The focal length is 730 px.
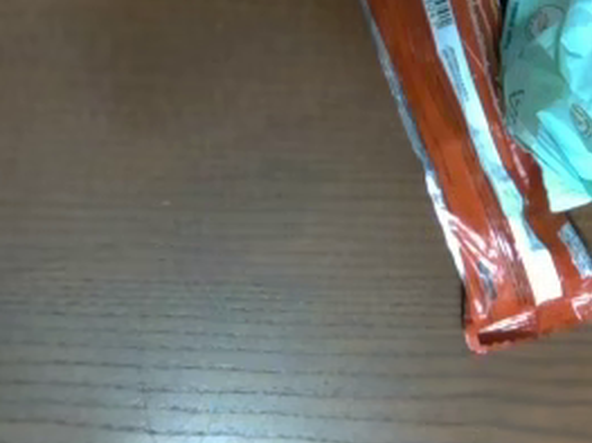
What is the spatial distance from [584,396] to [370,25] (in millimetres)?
160

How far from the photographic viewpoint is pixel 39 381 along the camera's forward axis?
0.817 feet

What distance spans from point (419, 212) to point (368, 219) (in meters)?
0.019

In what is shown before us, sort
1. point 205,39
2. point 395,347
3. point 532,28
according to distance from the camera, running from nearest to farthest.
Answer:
1. point 532,28
2. point 205,39
3. point 395,347

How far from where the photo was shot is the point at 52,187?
24.3cm

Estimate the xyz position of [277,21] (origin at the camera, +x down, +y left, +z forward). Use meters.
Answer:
(-0.065, 0.006, 0.246)

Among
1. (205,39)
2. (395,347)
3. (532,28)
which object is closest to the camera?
(532,28)

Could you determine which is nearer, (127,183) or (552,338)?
(127,183)

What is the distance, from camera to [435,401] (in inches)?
10.57

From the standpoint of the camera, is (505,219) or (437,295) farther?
(437,295)

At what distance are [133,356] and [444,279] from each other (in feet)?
0.373

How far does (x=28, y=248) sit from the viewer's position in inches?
9.59

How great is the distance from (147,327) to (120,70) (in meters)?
0.086

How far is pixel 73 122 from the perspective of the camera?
241mm

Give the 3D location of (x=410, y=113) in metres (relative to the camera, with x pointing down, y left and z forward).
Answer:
(-0.034, -0.037, 0.239)

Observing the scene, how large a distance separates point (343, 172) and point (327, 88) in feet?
0.093

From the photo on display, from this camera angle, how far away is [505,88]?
0.226m

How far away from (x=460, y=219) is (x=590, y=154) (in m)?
0.047

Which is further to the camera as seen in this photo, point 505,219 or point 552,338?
point 552,338

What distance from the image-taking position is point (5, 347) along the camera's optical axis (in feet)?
0.808

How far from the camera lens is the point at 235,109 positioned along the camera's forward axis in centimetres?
24.8

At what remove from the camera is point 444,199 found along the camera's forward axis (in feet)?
0.800

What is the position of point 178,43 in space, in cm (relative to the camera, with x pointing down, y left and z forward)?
(-5.7, 3.8, 24.3)
